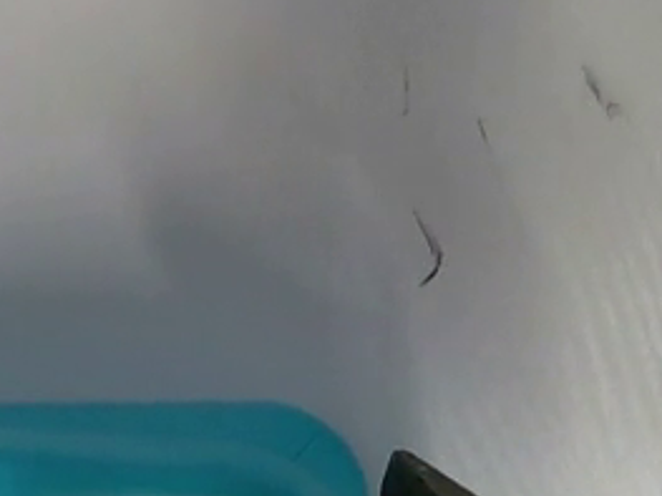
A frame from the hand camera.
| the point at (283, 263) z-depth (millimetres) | 212 |
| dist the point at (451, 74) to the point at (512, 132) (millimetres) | 16 |
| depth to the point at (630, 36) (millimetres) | 184 |
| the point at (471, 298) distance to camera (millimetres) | 202 |
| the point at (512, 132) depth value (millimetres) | 193 |
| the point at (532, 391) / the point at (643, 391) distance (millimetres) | 20 |
